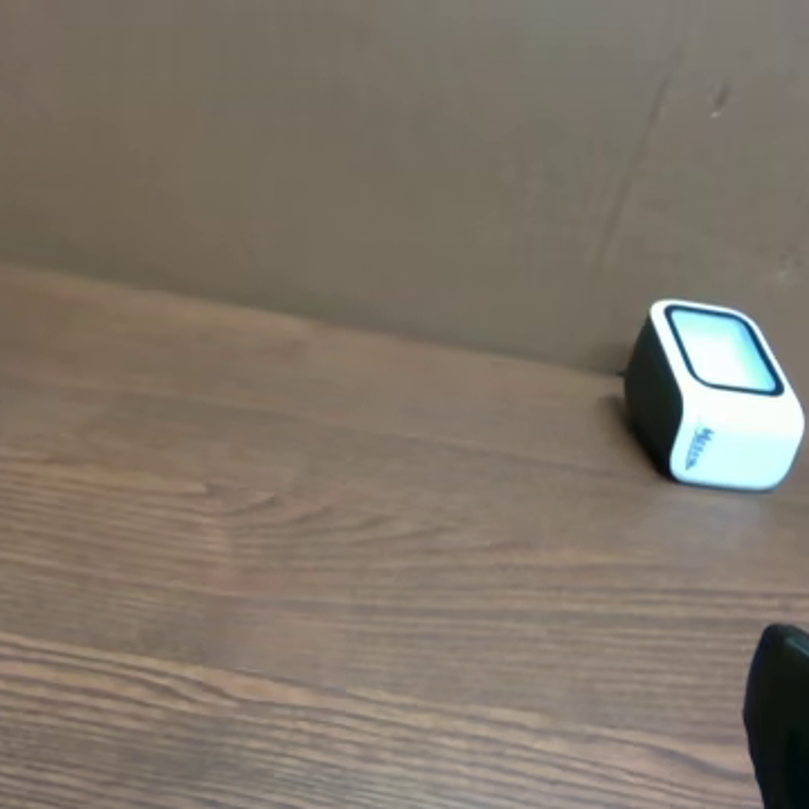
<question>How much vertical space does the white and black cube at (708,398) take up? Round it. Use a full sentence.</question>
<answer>The white and black cube at (708,398) stands 9 centimetres high.</answer>
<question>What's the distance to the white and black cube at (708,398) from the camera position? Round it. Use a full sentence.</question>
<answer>From the look of it, the white and black cube at (708,398) is 48 centimetres from the camera.</answer>
